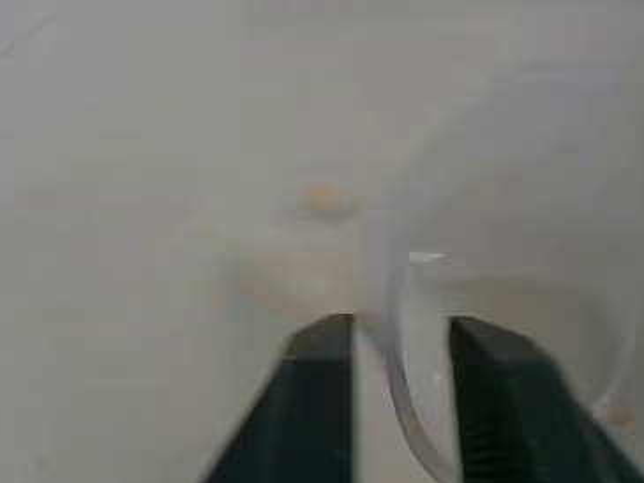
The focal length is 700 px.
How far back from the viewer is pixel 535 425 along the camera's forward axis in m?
0.07

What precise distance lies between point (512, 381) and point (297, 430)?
0.02 meters

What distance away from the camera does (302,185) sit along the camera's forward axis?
180mm

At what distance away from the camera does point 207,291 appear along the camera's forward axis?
17.1 centimetres

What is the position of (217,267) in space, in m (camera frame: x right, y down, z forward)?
(-0.026, 0.007, 0.175)

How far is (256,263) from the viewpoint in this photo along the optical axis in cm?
17.1

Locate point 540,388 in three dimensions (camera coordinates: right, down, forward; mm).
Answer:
(23, 16, 71)

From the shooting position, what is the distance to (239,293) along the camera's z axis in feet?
0.55

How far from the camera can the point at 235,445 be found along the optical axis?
0.07 metres

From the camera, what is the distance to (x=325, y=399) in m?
0.07

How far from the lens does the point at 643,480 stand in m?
0.06

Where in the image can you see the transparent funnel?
(537, 214)
